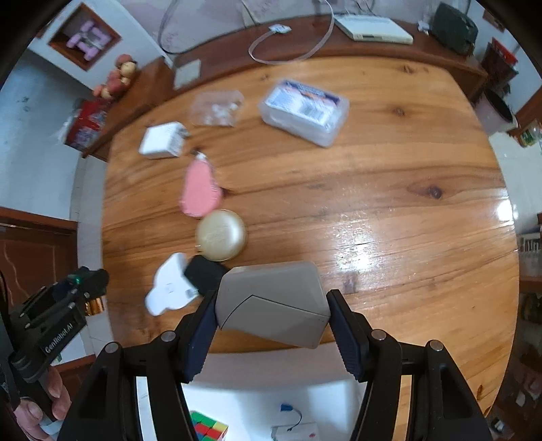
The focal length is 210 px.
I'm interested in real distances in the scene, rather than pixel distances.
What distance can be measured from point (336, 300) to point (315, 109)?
0.597 feet

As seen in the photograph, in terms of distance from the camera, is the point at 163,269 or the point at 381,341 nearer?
the point at 381,341

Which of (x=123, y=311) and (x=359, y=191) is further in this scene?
(x=123, y=311)

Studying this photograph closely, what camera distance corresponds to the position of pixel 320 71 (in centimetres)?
21.9

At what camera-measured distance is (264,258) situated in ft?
0.691

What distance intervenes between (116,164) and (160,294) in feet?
0.850

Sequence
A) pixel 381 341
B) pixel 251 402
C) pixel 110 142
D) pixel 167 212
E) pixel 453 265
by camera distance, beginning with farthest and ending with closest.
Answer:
1. pixel 110 142
2. pixel 167 212
3. pixel 251 402
4. pixel 453 265
5. pixel 381 341

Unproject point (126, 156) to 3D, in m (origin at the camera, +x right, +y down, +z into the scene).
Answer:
(-0.254, -0.143, 0.274)

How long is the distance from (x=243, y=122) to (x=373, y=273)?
0.759 ft

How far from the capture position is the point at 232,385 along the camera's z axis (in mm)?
201

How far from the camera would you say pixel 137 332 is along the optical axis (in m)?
0.238

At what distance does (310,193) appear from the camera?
208mm

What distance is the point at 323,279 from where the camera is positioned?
197mm

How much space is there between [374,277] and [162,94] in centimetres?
96.5

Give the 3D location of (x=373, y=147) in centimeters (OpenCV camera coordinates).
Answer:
(11.1, -10.2, 19.8)

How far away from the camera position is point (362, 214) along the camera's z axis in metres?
0.195

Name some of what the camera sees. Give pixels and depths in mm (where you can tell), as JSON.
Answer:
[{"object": "coloured cube", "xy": [207, 426]}, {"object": "blue wire", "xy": [287, 407]}, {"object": "white tray", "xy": [339, 394], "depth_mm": 178}, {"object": "grey angular case", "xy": [273, 304], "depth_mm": 98}]

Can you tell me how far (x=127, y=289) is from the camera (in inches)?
9.69
